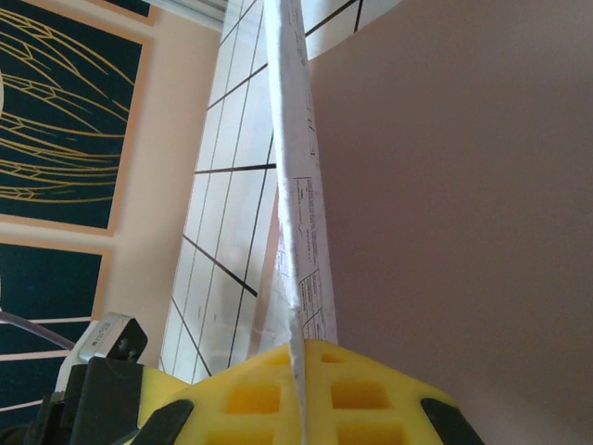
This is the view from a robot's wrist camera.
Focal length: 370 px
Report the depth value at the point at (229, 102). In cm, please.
The depth is 45.3 cm.

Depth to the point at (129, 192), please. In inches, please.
Its depth is about 23.6 in.

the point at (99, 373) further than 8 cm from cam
yes

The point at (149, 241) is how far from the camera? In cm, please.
61.6 cm or so.

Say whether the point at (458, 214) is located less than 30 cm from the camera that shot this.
yes

